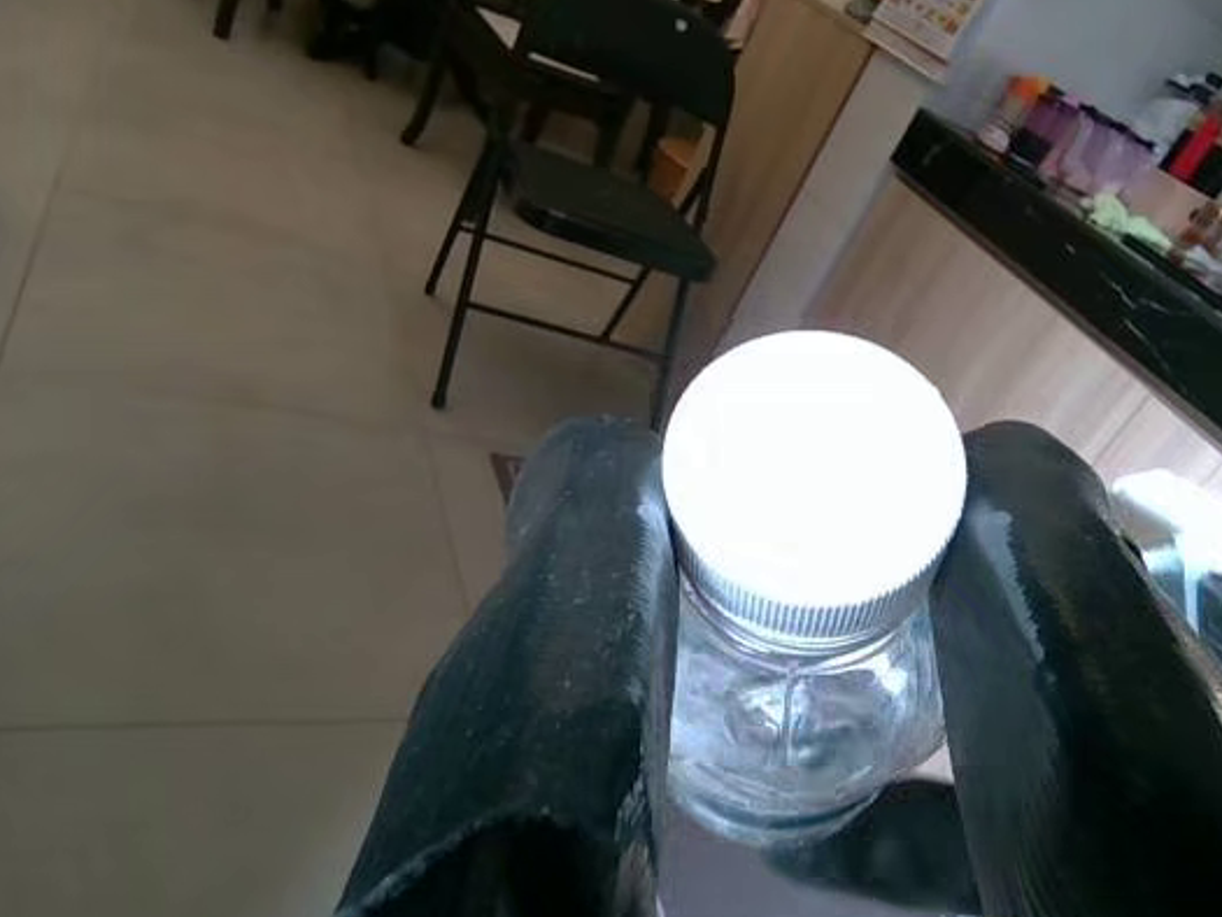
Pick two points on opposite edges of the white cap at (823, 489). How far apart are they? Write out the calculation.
Actual span ≈ 2.6 cm
Edges: (666, 489), (964, 489)
Span in the image = 964 - 666 = 298 px
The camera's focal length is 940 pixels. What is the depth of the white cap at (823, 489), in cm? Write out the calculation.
Depth = focal length * actual span / span in the image = 940 * 2.6 / 298 = 8.2 cm
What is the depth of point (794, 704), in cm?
10.1
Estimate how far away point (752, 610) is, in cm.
8.3
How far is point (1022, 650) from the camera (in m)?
0.071
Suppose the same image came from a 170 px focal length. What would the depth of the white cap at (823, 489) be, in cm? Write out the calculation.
Depth = focal length * actual span / span in the image = 170 * 2.6 / 298 = 1.5 cm
